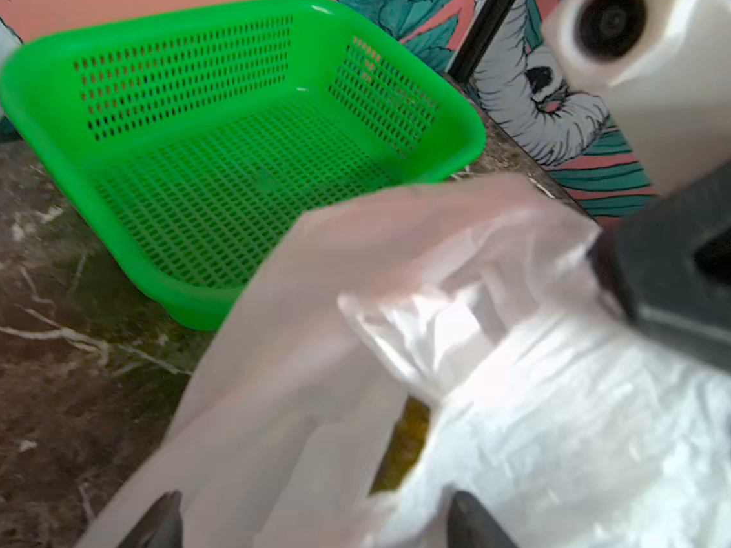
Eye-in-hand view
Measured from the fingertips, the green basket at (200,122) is 42.8 cm away.
